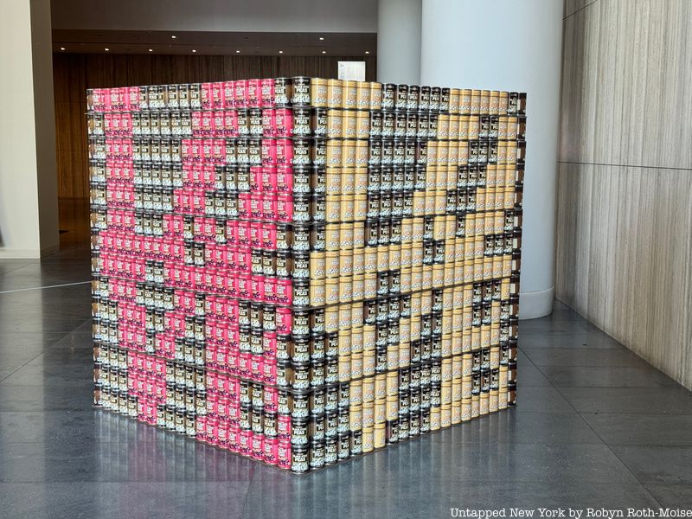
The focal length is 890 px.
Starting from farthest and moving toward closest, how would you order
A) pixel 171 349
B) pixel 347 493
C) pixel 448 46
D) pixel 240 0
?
1. pixel 240 0
2. pixel 448 46
3. pixel 171 349
4. pixel 347 493

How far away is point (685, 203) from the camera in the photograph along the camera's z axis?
259 inches

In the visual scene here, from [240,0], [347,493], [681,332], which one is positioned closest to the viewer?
[347,493]

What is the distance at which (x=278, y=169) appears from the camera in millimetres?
4641

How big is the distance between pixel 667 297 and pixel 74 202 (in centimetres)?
2002

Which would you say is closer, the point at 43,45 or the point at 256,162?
the point at 256,162

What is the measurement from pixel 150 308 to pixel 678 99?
417 cm

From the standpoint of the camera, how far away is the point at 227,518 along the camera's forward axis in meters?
4.18

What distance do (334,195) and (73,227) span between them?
1426 centimetres

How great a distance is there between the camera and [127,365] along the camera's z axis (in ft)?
18.7

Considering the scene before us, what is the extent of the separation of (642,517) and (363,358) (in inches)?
65.3

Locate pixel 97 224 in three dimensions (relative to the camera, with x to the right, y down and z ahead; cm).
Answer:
(-161, -23, 578)

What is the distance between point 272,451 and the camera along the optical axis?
484 cm

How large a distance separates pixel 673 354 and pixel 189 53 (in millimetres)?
19278

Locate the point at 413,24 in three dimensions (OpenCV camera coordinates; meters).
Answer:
(1.22, -4.22, 16.03)

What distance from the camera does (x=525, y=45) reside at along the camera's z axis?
27.8 ft

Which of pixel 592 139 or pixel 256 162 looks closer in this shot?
pixel 256 162

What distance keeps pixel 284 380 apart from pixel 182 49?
19470 millimetres

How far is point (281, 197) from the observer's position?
4.64 metres

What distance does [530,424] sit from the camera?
565 centimetres

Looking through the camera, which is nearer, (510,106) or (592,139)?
(510,106)

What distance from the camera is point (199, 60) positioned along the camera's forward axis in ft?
80.3

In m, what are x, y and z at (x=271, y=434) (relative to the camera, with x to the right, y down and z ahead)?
(-0.41, 0.95, 4.84)
